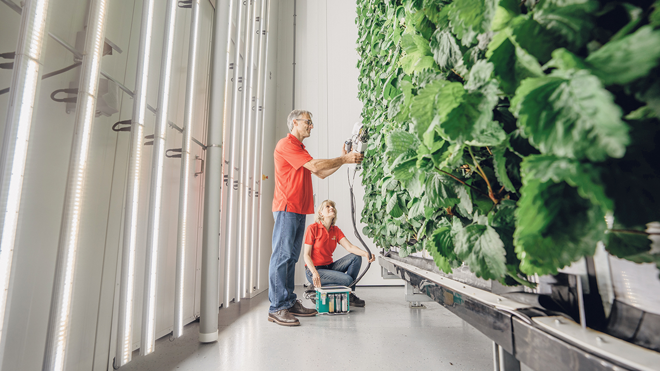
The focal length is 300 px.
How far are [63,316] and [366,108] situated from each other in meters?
2.22

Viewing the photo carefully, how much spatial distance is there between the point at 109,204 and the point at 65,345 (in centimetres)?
63

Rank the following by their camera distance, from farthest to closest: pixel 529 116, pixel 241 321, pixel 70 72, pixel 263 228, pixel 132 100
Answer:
pixel 263 228 → pixel 241 321 → pixel 132 100 → pixel 70 72 → pixel 529 116

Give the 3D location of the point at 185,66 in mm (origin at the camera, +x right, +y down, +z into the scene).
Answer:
(-1056, -869, 2201)

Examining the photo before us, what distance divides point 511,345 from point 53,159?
160cm

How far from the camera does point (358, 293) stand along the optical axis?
3555 millimetres

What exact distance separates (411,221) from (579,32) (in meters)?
0.92

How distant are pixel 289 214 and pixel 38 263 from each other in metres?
1.51

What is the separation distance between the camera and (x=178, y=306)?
168 cm

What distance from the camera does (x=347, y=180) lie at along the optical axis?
4230 millimetres

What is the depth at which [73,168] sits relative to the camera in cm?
106

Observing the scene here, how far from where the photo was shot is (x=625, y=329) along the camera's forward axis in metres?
0.51

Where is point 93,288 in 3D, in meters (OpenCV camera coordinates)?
(-1.04, 0.45, 1.31)

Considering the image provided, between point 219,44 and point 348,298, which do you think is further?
point 348,298

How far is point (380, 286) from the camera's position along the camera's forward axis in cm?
392

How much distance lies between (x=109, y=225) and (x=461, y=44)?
1.61 metres

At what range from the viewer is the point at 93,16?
1158mm

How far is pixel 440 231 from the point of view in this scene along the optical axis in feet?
1.95

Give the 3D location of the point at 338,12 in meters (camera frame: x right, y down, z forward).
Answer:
(0.13, -2.61, 4.54)

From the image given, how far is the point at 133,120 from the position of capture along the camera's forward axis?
1376 millimetres

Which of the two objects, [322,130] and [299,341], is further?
[322,130]

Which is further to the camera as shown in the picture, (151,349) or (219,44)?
(219,44)

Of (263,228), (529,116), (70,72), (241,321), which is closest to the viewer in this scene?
(529,116)
